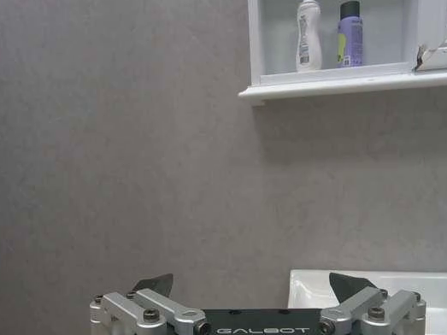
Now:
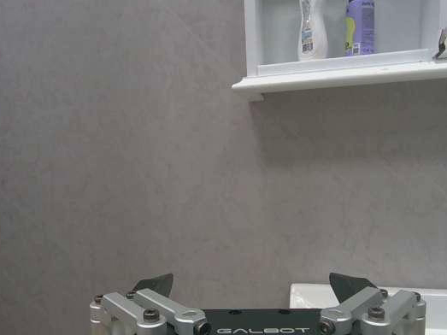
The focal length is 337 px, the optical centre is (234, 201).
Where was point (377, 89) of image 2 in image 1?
[366, 95]
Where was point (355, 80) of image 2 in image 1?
[347, 89]
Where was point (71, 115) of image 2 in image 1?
[87, 119]
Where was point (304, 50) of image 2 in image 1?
[302, 62]
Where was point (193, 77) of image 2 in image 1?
[201, 84]
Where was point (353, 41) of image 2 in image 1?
[344, 54]
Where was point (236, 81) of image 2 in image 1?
[242, 89]
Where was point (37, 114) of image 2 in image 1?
[55, 117]
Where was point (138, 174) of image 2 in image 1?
[150, 172]
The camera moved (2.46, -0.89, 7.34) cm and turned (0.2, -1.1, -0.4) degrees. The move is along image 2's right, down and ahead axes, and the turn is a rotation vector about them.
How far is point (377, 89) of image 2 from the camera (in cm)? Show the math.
Same point in image 1: (366, 95)
Lens distortion: small
Corrected for the turn = (366, 95) rotated by (-0.2, 1.1, 0.4) degrees = (374, 96)
Parallax in y = 96 - 89 = 7 px, too small to triangulate
Depth by eye: about 59.4 cm
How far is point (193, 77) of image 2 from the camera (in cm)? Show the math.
Same point in image 1: (201, 84)
Lens distortion: small
Corrected for the turn = (201, 84) rotated by (-0.2, 1.1, 0.4) degrees = (208, 85)
Parallax in x = 208 - 193 = 15 px
Pixels from centre = 208 - 234 = -26 px
Depth = (focal length * move right - pixels from centre * move ahead) / parallax = (337 * 2.46 - (-26) * 7.34) / 15 = (829.02 - (-190.84)) / 15 = 1019.86 / 15 = 68.0 cm
